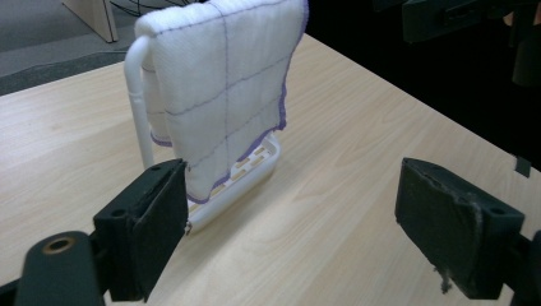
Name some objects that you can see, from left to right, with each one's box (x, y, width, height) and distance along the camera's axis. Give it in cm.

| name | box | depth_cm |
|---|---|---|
| white plastic towel rack | [124, 36, 157, 196] | 31.5 |
| white cloth | [135, 0, 174, 204] | 16.6 |

